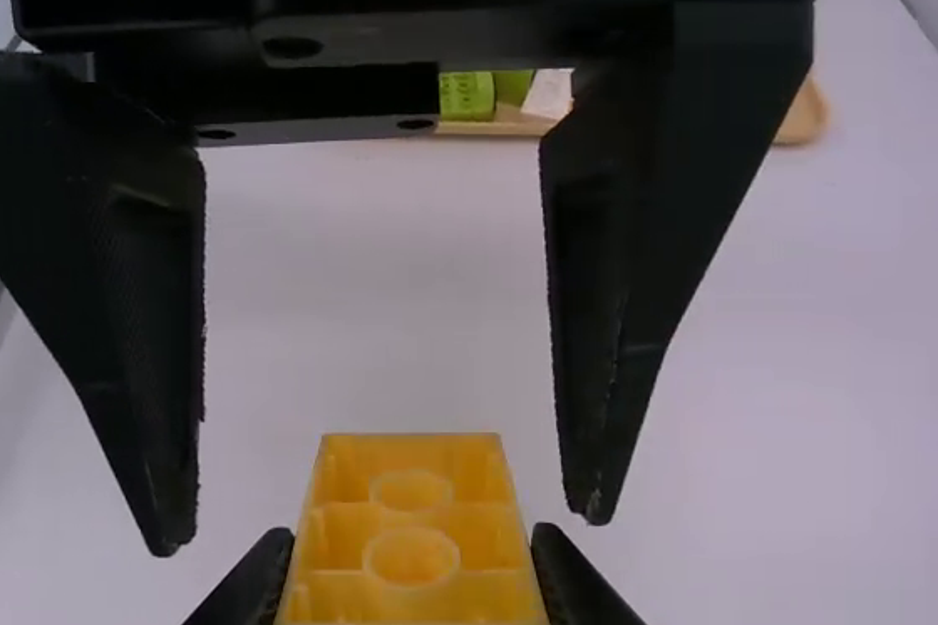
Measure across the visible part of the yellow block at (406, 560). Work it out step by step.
Real span ≈ 3.2 cm
Opposite edges: (292, 560), (530, 560)
Span in the image = 530 - 292 = 238 px
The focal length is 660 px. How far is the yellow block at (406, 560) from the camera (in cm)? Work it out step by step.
Depth = focal length * real span / span in the image = 660 * 3.2 / 238 = 8.9 cm
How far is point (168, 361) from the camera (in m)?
0.105
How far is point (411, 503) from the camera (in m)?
0.103
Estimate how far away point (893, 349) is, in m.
0.375
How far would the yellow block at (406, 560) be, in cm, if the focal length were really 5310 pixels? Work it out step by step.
Depth = focal length * real span / span in the image = 5310 * 3.2 / 238 = 71.4 cm
